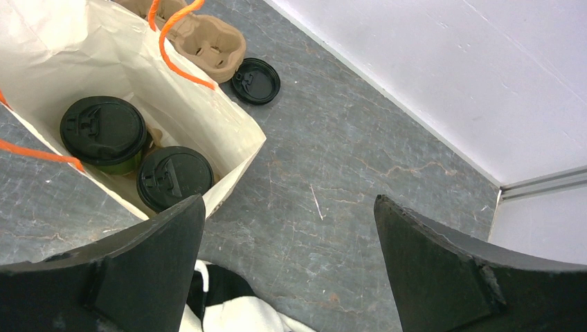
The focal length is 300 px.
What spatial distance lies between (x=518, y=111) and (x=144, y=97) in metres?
0.671

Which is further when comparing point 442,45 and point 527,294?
point 442,45

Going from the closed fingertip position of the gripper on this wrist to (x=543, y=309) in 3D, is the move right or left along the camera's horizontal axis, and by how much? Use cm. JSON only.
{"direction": "right", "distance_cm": 4.7}

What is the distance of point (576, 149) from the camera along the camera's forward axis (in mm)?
570

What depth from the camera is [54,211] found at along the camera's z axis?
42.5 cm

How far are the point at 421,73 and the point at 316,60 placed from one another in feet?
0.731

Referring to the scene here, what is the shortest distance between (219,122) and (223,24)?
0.283 meters

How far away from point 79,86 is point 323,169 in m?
0.398

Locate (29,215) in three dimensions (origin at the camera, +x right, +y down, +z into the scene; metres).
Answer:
(-0.367, 0.068, 0.415)

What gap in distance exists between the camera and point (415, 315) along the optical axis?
10.1 cm

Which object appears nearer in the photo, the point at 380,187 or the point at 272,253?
the point at 272,253

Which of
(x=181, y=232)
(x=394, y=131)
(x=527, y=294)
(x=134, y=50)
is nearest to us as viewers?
(x=527, y=294)

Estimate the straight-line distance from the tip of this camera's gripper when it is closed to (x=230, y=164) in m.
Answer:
0.268

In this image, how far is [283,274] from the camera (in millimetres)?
496

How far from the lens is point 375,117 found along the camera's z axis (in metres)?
0.656

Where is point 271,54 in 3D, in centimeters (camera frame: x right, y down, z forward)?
(-4.4, -23.3, 62.0)

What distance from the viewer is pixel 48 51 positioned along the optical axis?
273 mm

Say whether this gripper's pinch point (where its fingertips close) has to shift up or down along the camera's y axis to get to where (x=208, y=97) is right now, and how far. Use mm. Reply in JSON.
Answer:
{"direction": "up", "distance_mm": 84}

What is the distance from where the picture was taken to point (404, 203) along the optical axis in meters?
0.612

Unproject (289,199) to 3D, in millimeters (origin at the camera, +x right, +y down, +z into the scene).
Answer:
(-6, 58, 539)

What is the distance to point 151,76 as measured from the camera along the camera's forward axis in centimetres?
35.2

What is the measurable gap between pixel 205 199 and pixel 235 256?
231mm

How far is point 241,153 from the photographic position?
0.331 meters

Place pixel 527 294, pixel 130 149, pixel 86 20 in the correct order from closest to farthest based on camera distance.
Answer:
pixel 527 294, pixel 86 20, pixel 130 149

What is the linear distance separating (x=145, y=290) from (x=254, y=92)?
1.660ft

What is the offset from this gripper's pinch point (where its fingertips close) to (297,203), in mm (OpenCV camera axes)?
(12, 48, 392)

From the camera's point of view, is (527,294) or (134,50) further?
(134,50)
